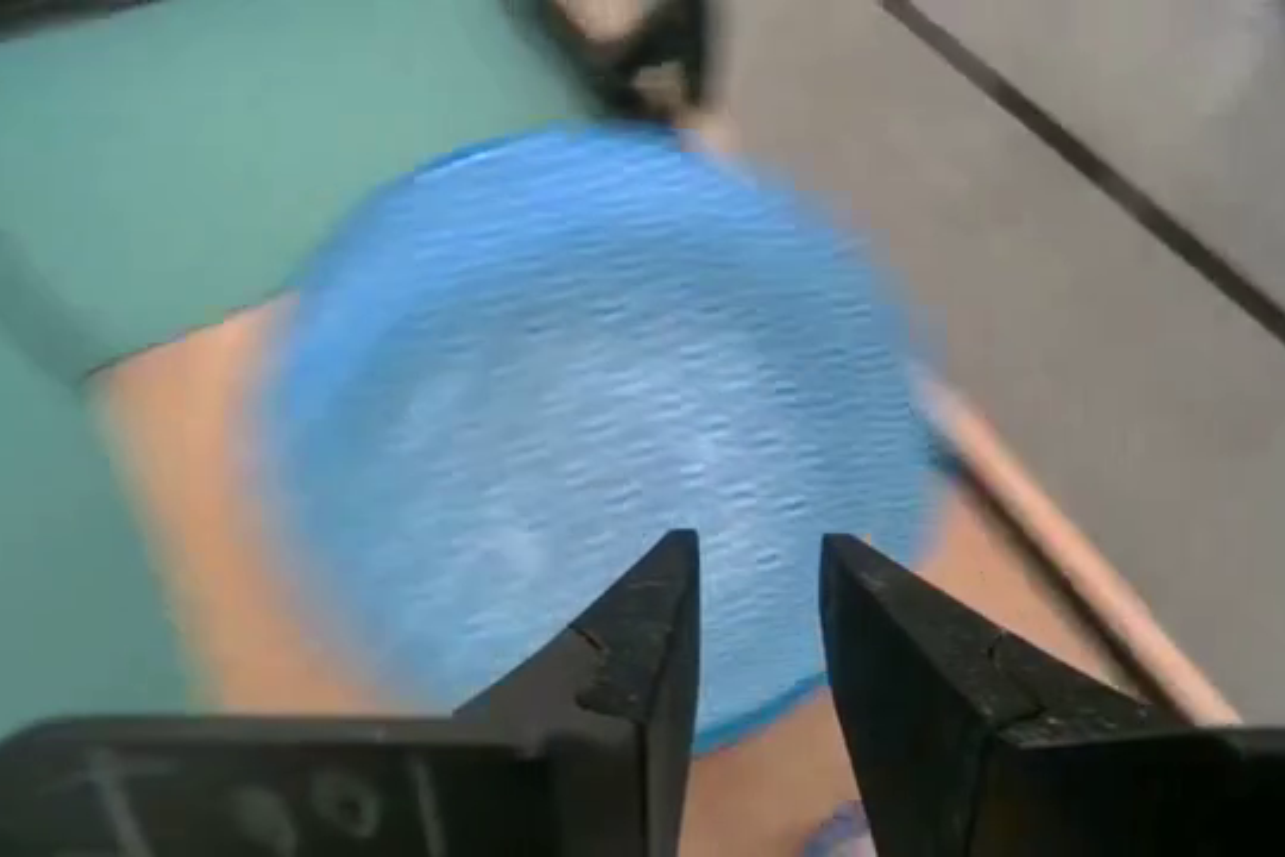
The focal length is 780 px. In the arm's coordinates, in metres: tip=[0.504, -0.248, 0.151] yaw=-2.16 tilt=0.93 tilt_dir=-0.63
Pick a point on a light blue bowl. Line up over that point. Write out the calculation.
Light blue bowl: pixel (598, 408)
Where the gripper would land: (703, 757)
Gap right in the picture ~ -0.027 m
Gap up in the picture ~ 0.044 m
Picture right, in the arm's axes = (cos(yaw), sin(yaw)) = (cos(-2.16), sin(-2.16)) = (-0.556, -0.831)
Picture up, in the arm's axes = (-sin(yaw), cos(yaw)) = (0.831, -0.556)
Move = gap right * picture right + gap up * picture up = -0.027 * (-0.556, -0.831) + 0.044 * (0.831, -0.556) = (0.052, -0.002) m
Goal = tip + move = (0.504, -0.248) + (0.052, -0.002) = (0.556, -0.250) m
Length of the move = sqrt(0.052**2 + (-0.002)**2) = 0.052 m
Lined up before moving (within 0.02 m)? 0.052 >= 0.02, so no
